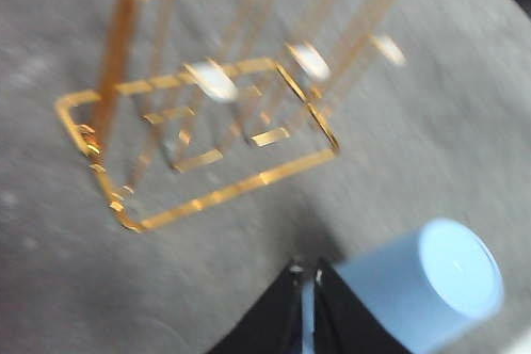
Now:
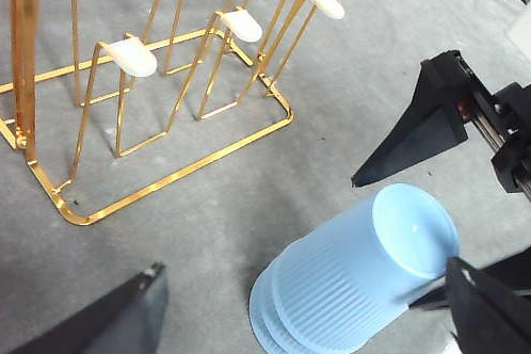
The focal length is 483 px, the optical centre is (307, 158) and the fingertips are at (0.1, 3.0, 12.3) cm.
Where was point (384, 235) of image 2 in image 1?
[430, 269]
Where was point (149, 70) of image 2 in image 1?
[228, 94]
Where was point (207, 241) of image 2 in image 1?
[247, 259]
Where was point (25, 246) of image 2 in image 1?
[81, 245]
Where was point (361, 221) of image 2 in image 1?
[406, 253]
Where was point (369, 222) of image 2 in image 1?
[414, 254]
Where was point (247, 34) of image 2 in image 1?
[316, 70]
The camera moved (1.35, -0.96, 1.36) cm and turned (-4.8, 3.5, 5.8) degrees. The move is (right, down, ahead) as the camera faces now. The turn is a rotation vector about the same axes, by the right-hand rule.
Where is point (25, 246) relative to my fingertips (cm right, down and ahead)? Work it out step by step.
Match in image 1: (81, 245)
Lens distortion: small
Without the rotation = (81, 245) rotated by (4.8, -3.5, -5.8) degrees = (56, 230)
Parallax in x = 56 - 25 = 31 px
Pixels from centre = 56 - 307 = -251 px
Depth = (focal length * move right - pixels from centre * move ahead) / parallax = (483 * 1.35 - (-251) * 1.36) / 31 = (652.05 - (-341.36)) / 31 = 993.41 / 31 = 32.0 cm
Right of the camera = (x - centre x) * depth / focal length = (25 - 307) * 32.0 / 483 = -18.7 cm
Down from the camera = (y - centre y) * depth / focal length = (246 - 158) * 32.0 / 483 = 5.8 cm
From the fingertips = (right, down, depth) - fingertips = (-18.7, 5.8, 32.0) - (0.1, 3.0, 12.3) = (-18.8, 2.8, 19.7) cm
Between the fingers? no
